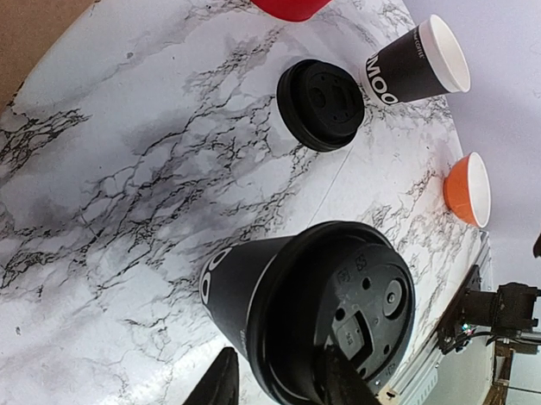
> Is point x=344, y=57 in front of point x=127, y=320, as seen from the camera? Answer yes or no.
No
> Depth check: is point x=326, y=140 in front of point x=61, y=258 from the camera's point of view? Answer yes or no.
No
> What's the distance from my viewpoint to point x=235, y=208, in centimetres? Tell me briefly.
In camera coordinates, point x=235, y=208 has a depth of 21.3 centimetres.
